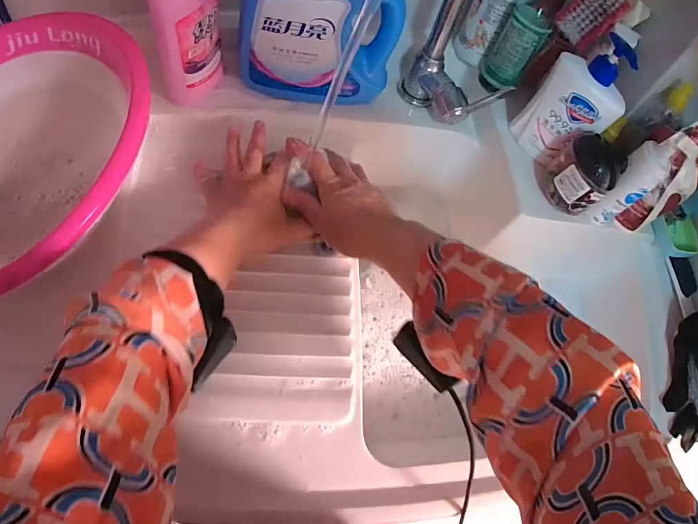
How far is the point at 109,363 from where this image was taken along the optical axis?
188mm

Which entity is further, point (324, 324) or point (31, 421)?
point (324, 324)

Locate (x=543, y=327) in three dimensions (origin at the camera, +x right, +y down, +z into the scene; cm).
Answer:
(12.9, 4.0, 25.7)

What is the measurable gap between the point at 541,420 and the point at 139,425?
0.227m

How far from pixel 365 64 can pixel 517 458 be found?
0.421 metres

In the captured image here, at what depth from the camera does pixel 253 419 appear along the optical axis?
1.202 feet

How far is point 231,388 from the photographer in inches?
14.67

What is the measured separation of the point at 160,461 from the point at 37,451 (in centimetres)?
7.0

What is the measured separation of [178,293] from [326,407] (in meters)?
0.199

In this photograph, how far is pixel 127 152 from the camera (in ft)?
1.017

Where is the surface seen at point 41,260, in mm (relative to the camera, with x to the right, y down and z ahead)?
(-226, -3, 258)

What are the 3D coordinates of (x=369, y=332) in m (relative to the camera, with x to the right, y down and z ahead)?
(0.027, 0.090, 0.545)

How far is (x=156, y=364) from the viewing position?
0.706ft

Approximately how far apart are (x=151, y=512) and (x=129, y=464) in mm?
27

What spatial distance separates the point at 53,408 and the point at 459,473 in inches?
14.58

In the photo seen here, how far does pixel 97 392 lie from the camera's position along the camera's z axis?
173 mm

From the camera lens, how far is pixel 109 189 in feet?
0.971

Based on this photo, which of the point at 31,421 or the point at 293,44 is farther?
the point at 293,44

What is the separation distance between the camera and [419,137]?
58.3cm

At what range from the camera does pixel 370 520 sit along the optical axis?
1.145 feet
